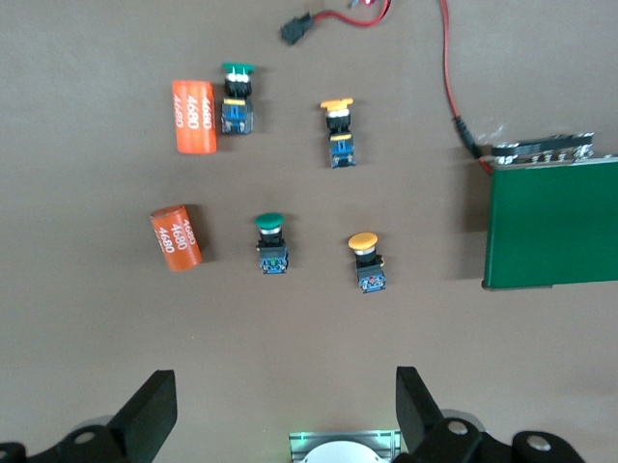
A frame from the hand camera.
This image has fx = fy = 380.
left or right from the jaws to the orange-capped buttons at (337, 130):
right
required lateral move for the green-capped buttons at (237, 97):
left
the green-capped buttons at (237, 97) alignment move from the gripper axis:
left: 77 mm; up: 198 mm
